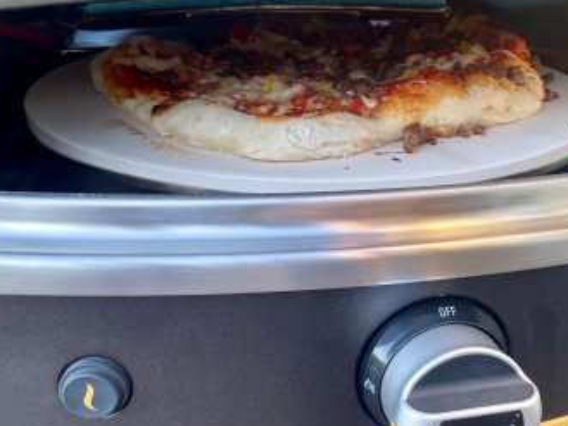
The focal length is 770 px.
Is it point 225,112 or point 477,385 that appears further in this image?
point 225,112

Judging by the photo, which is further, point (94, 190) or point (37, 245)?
point (94, 190)

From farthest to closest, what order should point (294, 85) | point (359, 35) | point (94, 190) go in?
1. point (359, 35)
2. point (294, 85)
3. point (94, 190)

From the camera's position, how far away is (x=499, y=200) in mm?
473

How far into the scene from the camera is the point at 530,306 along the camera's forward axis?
498mm

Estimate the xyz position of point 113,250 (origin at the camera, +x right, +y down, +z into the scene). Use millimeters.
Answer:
(-97, 22, 453)

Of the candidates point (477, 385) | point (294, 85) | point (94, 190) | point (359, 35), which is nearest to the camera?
point (477, 385)

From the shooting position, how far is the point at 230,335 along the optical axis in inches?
18.6

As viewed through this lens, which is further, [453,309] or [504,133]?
[504,133]

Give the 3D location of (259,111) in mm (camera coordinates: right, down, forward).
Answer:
(-18, -78, 593)

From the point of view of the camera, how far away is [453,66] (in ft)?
2.20

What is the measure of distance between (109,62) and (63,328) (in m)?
0.30

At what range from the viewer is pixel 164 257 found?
452 millimetres

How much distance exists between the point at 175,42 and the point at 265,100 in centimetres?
22

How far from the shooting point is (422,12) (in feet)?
2.98

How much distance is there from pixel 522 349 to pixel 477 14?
0.47m

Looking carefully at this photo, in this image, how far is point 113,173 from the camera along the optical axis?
572mm

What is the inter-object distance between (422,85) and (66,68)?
35 centimetres

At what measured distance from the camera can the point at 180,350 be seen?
0.47 metres

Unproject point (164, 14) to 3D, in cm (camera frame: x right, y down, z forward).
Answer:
(-13, -22, 85)

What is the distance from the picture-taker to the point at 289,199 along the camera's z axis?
0.46m

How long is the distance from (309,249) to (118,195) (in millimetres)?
116

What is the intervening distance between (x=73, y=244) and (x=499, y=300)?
0.87 ft
